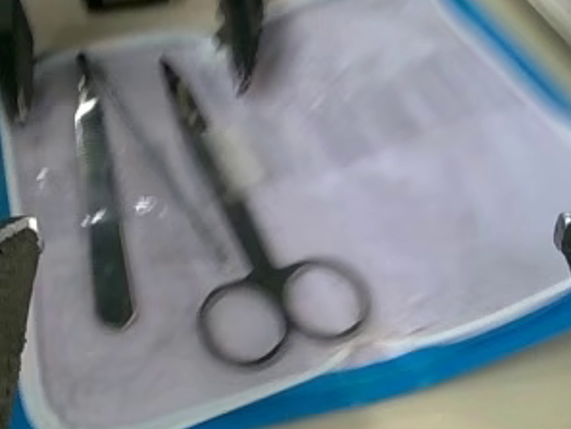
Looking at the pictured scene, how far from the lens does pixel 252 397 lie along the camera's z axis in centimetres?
17.2

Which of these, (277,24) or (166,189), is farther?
(277,24)

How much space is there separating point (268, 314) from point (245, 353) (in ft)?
0.042

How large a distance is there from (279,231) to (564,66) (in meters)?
0.138

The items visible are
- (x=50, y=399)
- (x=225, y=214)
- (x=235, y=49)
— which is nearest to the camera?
(x=50, y=399)

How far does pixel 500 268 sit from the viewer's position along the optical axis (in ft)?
0.664

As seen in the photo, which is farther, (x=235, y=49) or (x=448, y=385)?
(x=235, y=49)

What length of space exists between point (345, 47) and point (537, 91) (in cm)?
6.6

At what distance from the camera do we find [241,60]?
0.251m

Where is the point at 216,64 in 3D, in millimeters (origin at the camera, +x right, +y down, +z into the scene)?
(-24, -52, 258)

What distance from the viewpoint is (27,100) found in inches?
9.45

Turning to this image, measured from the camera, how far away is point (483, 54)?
26.3 cm

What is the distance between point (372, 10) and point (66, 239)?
14.7 centimetres

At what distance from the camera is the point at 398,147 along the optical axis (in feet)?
0.765

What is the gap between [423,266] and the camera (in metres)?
0.202

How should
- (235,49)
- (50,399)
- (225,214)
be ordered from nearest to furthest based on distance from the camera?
1. (50,399)
2. (225,214)
3. (235,49)

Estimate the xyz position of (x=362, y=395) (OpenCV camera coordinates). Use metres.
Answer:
(0.017, 0.042, 0.178)

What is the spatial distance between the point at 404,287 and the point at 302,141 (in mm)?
60

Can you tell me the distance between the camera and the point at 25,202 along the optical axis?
21.1 centimetres

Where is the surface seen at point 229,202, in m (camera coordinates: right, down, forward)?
(-0.016, -0.003, 0.213)

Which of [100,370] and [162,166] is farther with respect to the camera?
[162,166]

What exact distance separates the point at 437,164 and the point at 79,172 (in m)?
0.106

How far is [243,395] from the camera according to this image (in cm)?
17.2
